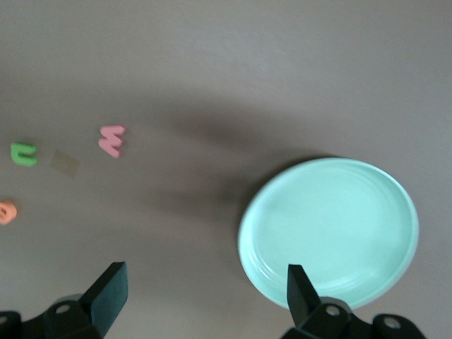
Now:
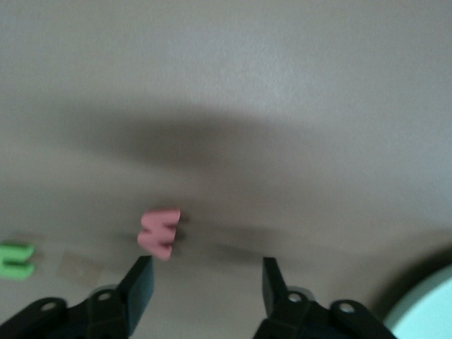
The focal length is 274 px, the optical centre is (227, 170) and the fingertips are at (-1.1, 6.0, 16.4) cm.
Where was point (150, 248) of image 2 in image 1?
[106, 149]
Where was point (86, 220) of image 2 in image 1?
[68, 131]
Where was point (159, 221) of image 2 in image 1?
[111, 132]
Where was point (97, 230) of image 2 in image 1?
[74, 137]
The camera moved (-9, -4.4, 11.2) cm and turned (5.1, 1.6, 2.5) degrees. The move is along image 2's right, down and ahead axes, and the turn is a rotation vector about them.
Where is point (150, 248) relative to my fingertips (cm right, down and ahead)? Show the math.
Same point in image 1: (106, 149)
Lens distortion: small
Without the rotation = (106, 149) rotated by (-5.1, -1.6, -2.5) degrees = (97, 179)
Disparity in y = 179 − 248 = -69 px
Pixels from centre = 179 − 170 = 9 px
Depth = (focal length × move down − pixels from centre × move ahead) / disparity = (274 × (-4.4) − 9 × 11.2) / (-69) = (-1205.6 − 100.8) / (-69) = -1306.4 / (-69) = 18.9 cm
Right of the camera = (x − centre x) × depth / focal length = (150 − 227) × 18.9 / 274 = -5.3 cm
Down from the camera = (y − centre y) × depth / focal length = (248 − 170) × 18.9 / 274 = 5.4 cm
From the fingertips = (right, down, depth) − fingertips = (-5.3, 5.4, 18.9) − (-1.1, 6.0, 16.4) = (-4.2, -0.6, 2.5) cm
Between the fingers? no
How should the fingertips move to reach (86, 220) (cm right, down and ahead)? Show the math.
Same point in image 1: (68, 131)
Lens distortion: small
Without the rotation = (68, 131) rotated by (-5.1, -1.6, -2.5) degrees = (58, 162)
Disparity in y = 162 − 220 = -58 px
Pixels from centre = 162 − 170 = -8 px
Depth = (focal length × move down − pixels from centre × move ahead) / disparity = (274 × (-4.4) − (-8) × 11.2) / (-58) = (-1205.6 − (-89.6)) / (-58) = -1116 / (-58) = 19.2 cm
Right of the camera = (x − centre x) × depth / focal length = (86 − 227) × 19.2 / 274 = -9.9 cm
Down from the camera = (y − centre y) × depth / focal length = (220 − 170) × 19.2 / 274 = 3.5 cm
From the fingertips = (right, down, depth) − fingertips = (-9.9, 3.5, 19.2) − (-1.1, 6.0, 16.4) = (-8.8, -2.5, 2.8) cm
Between the fingers? no
